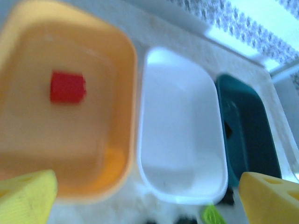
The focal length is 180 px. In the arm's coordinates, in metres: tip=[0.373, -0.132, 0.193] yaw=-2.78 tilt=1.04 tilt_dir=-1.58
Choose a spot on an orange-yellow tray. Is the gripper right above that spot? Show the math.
Orange-yellow tray: pixel (130, 117)
Where the gripper would land: (86, 193)
Offset right in the picture ≈ 0.042 m
Offset up in the picture ≈ 0.093 m
Picture right, in the arm's axes = (cos(yaw), sin(yaw)) = (cos(-2.78), sin(-2.78)) = (-0.935, -0.354)
Picture up, in the arm's axes = (-sin(yaw), cos(yaw)) = (0.354, -0.935)
Move = offset right × picture right + offset up × picture up = 0.042 × (-0.935, -0.354) + 0.093 × (0.354, -0.935) = (-0.006, -0.102) m
Target = tip + move = (0.373, -0.132) + (-0.006, -0.102) = (0.367, -0.234) m
Distance to move = √((-0.006)² + (-0.102)²) = 0.102 m
Lined up (within 0.02 m)? 0.102 ≥ 0.02, so no
